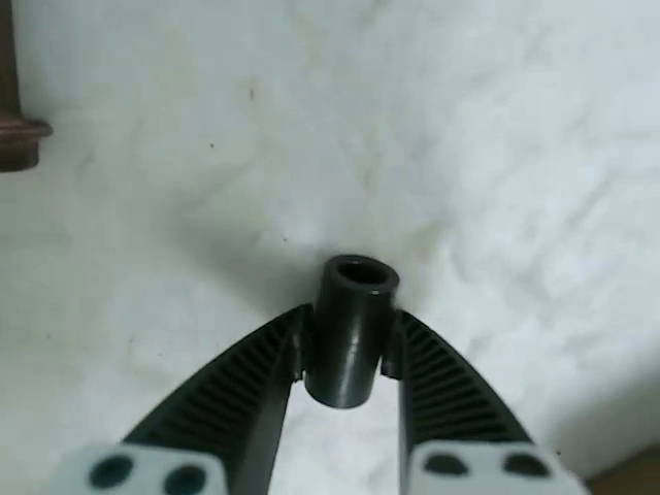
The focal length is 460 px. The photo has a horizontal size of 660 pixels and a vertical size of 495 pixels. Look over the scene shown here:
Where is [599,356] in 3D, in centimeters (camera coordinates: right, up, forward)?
(7.1, -3.0, 12.8)

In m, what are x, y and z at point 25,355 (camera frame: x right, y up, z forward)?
(-0.094, -0.032, 0.138)

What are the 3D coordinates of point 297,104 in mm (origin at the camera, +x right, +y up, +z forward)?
(-10, 33, 107)

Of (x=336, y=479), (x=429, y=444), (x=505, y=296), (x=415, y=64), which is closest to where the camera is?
(x=429, y=444)

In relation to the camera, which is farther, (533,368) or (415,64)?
(533,368)

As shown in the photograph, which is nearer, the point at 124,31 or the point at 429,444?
the point at 429,444

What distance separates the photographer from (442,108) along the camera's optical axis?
0.106 metres

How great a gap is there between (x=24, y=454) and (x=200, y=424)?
0.110 meters

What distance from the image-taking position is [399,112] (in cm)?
10.7

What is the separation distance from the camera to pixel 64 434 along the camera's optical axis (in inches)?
5.93

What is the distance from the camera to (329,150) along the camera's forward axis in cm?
11.1

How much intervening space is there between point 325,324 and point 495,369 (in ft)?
0.171

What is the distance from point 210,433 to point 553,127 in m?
0.097

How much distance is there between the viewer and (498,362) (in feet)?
0.432

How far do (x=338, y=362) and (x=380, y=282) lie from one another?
23 mm

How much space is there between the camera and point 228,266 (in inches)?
4.92

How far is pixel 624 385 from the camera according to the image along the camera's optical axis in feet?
0.432

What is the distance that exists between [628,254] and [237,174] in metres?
0.099

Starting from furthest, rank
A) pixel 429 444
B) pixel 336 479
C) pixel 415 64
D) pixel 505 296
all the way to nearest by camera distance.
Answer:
pixel 336 479 > pixel 505 296 > pixel 415 64 > pixel 429 444

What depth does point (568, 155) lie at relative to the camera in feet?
0.354

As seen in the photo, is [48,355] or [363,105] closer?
[363,105]

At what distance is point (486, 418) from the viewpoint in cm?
8.9

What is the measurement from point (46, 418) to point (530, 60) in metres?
0.171
